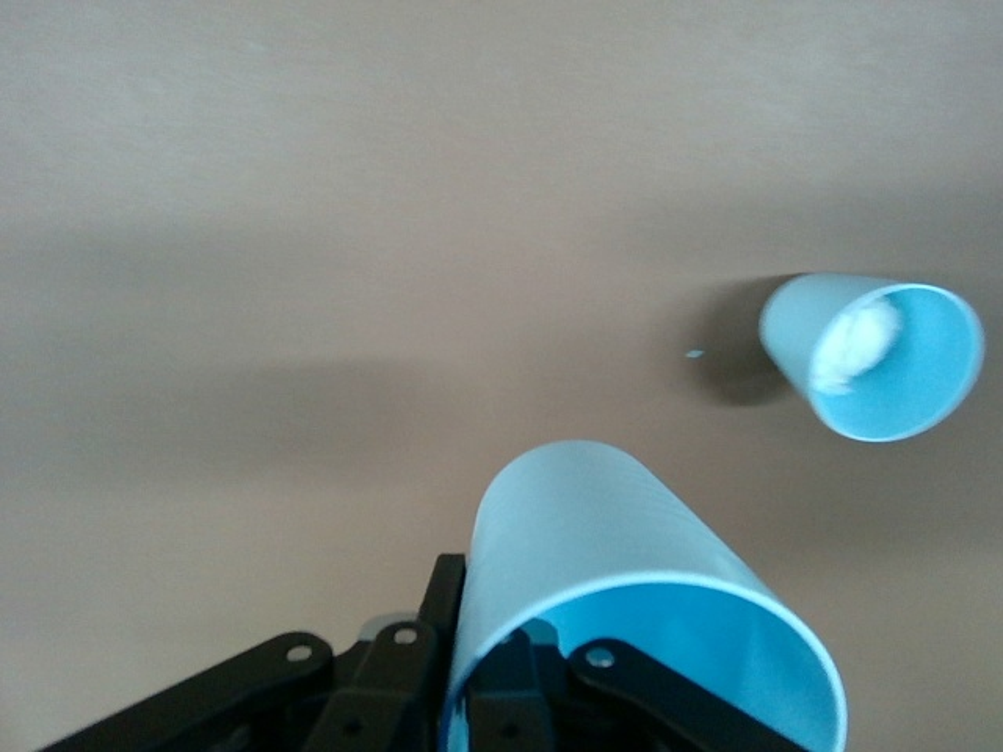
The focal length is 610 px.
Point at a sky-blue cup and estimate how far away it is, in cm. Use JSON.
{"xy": [928, 372], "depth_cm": 30.6}
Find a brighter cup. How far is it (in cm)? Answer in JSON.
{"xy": [586, 547], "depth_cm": 11.7}
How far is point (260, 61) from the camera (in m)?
0.300
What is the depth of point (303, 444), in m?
0.377
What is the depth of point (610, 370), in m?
0.363
